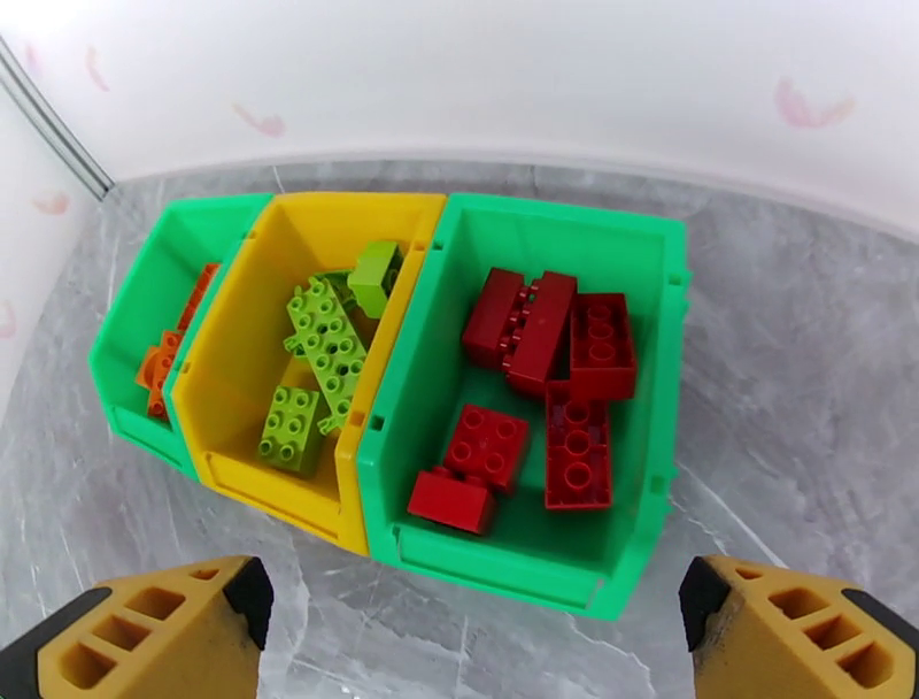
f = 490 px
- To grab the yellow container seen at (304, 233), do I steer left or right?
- Left.
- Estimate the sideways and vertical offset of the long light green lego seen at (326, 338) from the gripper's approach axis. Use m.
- Left: 0.084 meters; down: 0.031 meters.
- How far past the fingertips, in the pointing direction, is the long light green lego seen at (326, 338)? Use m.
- 0.183 meters.
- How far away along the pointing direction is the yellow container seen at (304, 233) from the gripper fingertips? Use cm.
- 23.6 centimeters.
